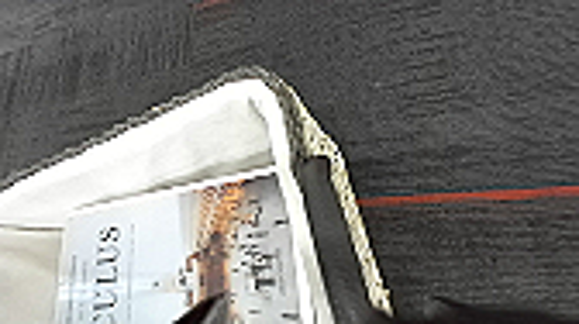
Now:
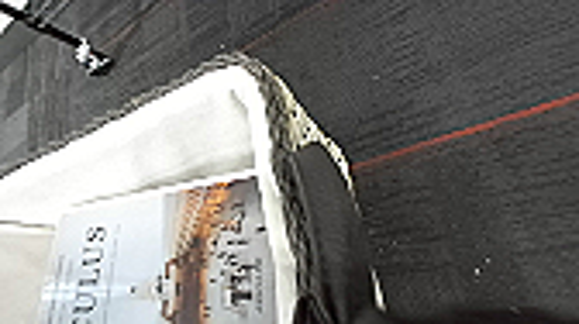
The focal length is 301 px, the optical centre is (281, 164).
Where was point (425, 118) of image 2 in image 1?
[436, 161]
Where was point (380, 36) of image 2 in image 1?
[398, 27]
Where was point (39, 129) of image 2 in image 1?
out of view
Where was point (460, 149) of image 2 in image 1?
[476, 219]
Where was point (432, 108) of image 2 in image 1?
[449, 148]
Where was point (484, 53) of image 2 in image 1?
[540, 87]
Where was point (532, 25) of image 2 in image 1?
out of view
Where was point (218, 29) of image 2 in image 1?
out of view
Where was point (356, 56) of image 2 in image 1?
[358, 48]
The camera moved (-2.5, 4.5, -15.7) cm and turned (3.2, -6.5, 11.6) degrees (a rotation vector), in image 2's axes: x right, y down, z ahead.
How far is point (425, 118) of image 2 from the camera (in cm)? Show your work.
In image 1: (436, 161)
Lens distortion: small
Without the rotation = (436, 161) rotated by (-3.2, 6.5, -11.6) degrees = (479, 141)
Disparity in x = 479 - 425 = 54 px
Pixels from centre = 479 - 281 = 198 px
Depth = (focal length * move right - pixels from centre * move ahead) / disparity = (301 * (-2.5) - 198 * (-15.7)) / 54 = (-752.5 - (-3108.6)) / 54 = 2356.1 / 54 = 43.6 cm
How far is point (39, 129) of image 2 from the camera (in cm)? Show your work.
In image 1: out of view, so can't triangulate
Depth ≈ 107.3 cm
